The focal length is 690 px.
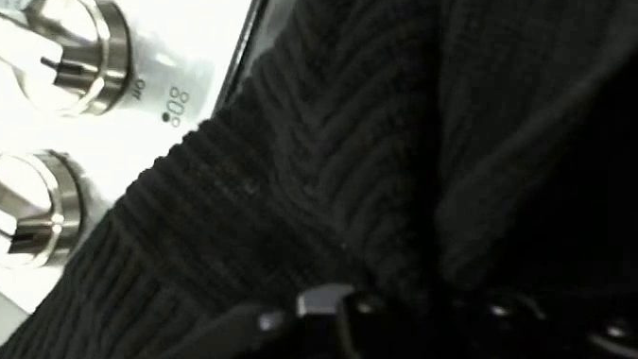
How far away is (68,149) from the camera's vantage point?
0.944ft

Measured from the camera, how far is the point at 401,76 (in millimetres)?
152

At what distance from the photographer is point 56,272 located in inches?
11.58

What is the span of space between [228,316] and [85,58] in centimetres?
16.2

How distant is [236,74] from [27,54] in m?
0.076

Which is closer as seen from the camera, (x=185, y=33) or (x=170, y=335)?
(x=170, y=335)

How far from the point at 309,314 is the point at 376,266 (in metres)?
0.020

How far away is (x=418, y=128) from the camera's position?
0.149 metres

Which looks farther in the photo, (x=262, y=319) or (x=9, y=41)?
(x=9, y=41)

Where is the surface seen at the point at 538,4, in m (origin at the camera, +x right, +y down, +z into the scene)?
(0.046, -0.037, 0.150)

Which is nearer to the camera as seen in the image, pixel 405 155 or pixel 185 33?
pixel 405 155

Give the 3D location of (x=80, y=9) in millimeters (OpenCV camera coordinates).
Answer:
(-90, -64, 259)

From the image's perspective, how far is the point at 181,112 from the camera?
26.3cm

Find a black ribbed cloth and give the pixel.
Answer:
(236, 198)

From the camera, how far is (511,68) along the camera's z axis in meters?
0.150

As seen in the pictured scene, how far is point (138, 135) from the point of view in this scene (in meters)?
0.272

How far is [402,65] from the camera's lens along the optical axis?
0.498 feet

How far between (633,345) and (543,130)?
0.045 m
